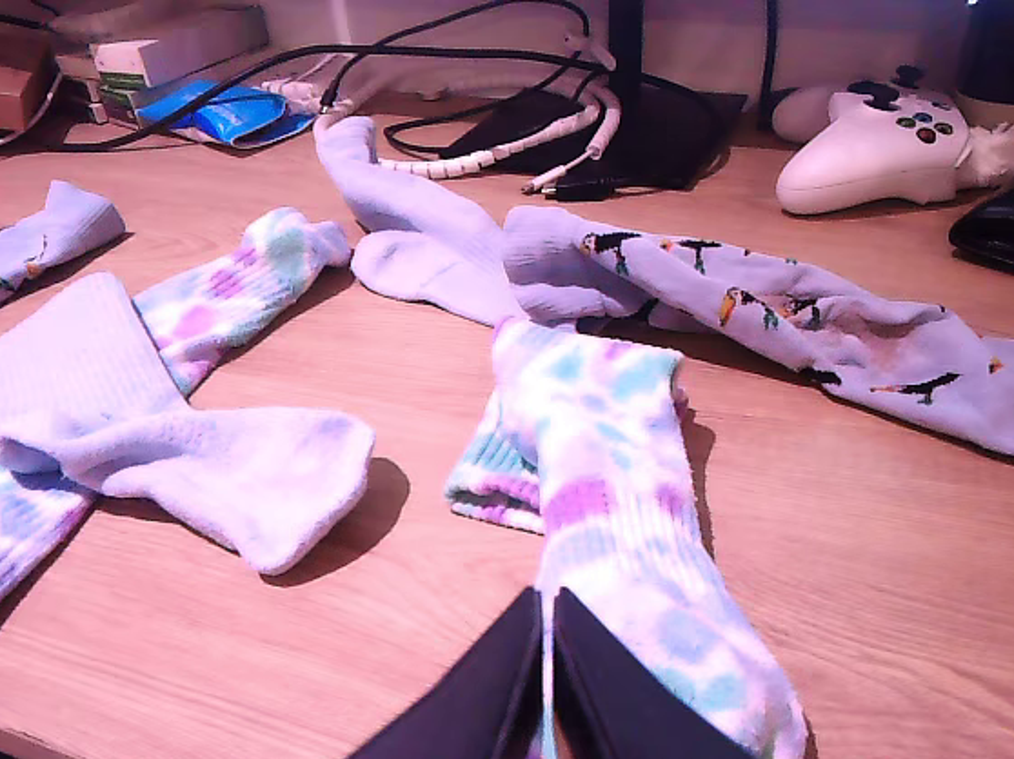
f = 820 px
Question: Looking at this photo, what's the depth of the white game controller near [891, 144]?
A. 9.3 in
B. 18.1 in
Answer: B. 18.1 in

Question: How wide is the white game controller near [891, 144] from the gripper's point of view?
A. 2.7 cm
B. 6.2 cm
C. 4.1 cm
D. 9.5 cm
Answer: D. 9.5 cm

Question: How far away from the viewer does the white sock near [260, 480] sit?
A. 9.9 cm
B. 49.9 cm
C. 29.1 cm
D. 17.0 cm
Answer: C. 29.1 cm

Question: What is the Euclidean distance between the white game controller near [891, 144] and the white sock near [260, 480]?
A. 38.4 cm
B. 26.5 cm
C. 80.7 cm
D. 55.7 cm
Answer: A. 38.4 cm

